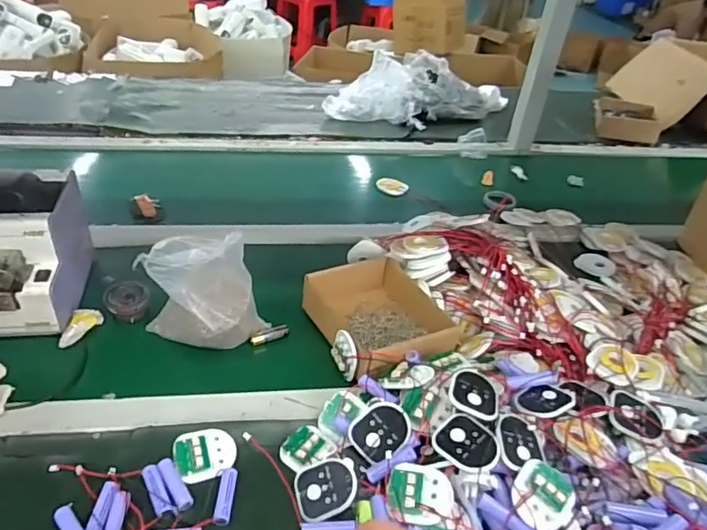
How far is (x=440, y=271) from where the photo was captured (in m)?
0.718

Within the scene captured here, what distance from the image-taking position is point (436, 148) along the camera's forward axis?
3.810 ft

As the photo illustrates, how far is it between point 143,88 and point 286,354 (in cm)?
93.2

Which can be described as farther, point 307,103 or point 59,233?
point 307,103

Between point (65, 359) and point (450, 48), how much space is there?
74.68 inches

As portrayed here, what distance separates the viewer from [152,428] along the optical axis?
0.543 metres

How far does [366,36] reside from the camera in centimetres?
255.9

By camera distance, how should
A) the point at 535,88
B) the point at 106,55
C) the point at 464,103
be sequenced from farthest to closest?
1. the point at 106,55
2. the point at 464,103
3. the point at 535,88

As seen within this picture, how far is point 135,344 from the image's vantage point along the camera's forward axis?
25.41 inches

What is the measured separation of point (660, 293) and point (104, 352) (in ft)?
2.306

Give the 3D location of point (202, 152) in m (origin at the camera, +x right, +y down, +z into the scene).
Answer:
(-0.294, -0.219, 1.058)

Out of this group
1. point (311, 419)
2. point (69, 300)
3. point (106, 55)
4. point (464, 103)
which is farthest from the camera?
point (106, 55)

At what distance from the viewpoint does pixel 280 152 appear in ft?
3.630

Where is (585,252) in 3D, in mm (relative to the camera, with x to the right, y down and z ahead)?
(360, -19, 879)

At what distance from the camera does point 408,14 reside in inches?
83.81

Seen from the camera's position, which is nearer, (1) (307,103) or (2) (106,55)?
(1) (307,103)

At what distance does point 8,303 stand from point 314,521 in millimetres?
409

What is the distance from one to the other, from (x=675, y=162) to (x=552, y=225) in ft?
1.737

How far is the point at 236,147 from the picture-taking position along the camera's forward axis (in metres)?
1.103

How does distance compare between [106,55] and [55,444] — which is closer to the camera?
[55,444]

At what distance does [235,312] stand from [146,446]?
0.544 feet

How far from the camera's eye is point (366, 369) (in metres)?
0.605

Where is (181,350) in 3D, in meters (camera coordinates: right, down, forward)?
(-0.209, 0.104, 0.655)
